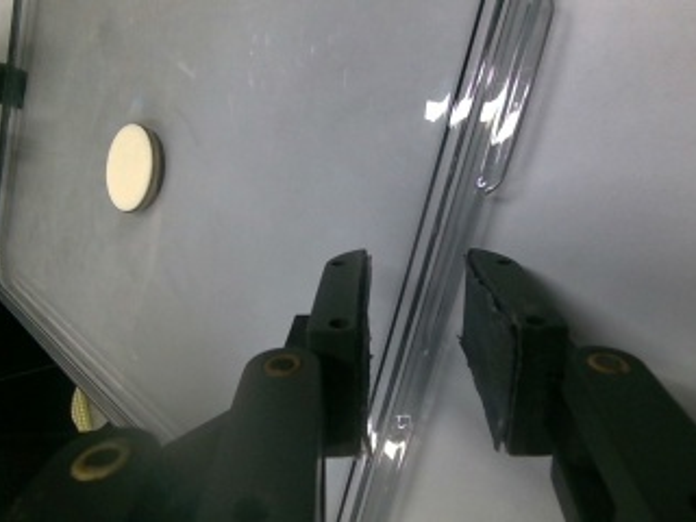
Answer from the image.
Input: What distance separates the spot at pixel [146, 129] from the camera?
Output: 19 cm
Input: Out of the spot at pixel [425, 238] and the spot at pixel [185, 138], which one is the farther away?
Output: The spot at pixel [185, 138]
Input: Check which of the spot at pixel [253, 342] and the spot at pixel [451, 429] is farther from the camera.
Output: The spot at pixel [253, 342]
